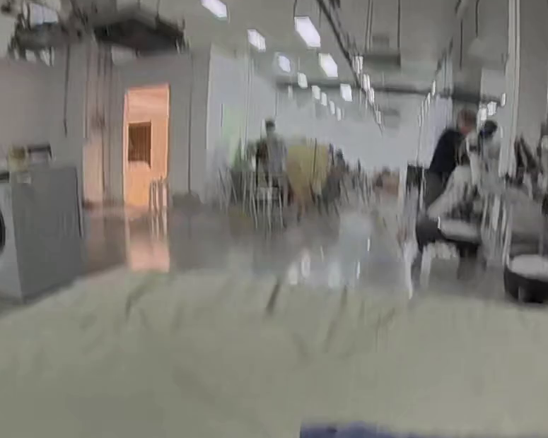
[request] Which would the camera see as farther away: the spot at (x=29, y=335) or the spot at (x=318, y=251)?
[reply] the spot at (x=318, y=251)
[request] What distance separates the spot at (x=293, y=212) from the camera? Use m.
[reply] 6.42 meters
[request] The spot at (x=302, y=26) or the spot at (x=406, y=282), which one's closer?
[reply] the spot at (x=406, y=282)
